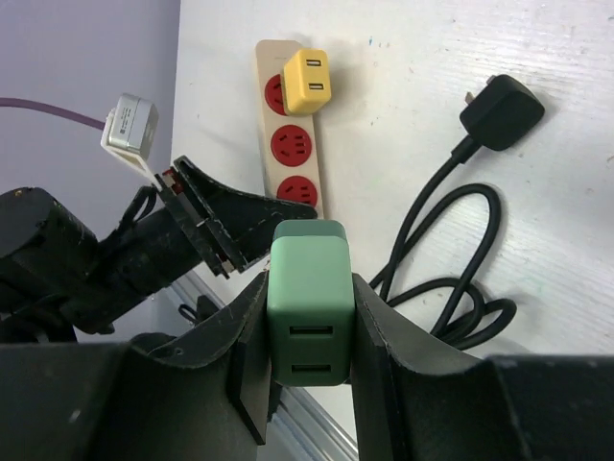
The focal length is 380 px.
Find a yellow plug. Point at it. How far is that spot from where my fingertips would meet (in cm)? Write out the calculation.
Where the fingertips would meet: at (311, 282), depth ≈ 14.9 cm
Yellow plug: at (305, 77), depth ≈ 28.3 cm
Forward = object depth − fingertip depth = 28.3 − 14.9 = 13.4 cm
Right of the fingertips ≈ -0.6 cm
Down from the fingertips ≈ -13.7 cm
Total distance = √(forward² + right² + down²) = √(13.4² + (-0.6)² + (-13.7)²) = 19.2 cm
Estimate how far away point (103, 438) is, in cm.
3.8
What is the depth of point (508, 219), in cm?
23.8
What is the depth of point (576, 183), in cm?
20.9
